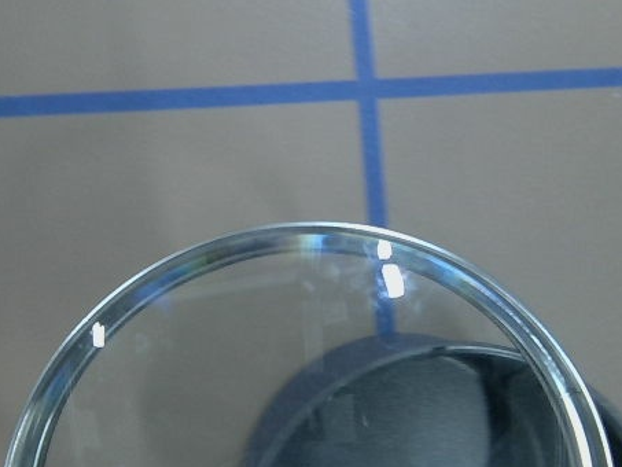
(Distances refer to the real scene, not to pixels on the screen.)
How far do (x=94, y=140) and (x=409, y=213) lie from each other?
0.163 m

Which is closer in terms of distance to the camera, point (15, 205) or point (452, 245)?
point (15, 205)

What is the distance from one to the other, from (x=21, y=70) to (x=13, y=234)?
8.0 cm

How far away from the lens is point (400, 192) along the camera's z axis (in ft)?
1.087

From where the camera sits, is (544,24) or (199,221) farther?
(544,24)

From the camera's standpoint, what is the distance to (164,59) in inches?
12.48

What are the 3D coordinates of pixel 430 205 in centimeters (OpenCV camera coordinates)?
(6.1, -1.4, 33.3)

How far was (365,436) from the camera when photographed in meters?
0.265

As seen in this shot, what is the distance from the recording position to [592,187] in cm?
34.5

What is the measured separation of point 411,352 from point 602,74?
190 millimetres

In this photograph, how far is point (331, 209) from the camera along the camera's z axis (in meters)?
0.326

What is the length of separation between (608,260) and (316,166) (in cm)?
16.3

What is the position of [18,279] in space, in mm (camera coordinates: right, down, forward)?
(-143, 22, 305)

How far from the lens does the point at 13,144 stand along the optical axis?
12.06 inches

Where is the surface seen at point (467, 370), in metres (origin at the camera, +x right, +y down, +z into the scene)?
(0.065, 0.057, 0.268)

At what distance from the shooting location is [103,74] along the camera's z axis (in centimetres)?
31.3

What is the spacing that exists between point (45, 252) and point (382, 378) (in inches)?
6.81

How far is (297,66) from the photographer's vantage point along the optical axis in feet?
1.069

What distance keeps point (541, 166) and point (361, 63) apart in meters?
0.108

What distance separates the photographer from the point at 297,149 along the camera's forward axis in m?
0.325

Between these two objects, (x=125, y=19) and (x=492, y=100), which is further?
(x=492, y=100)
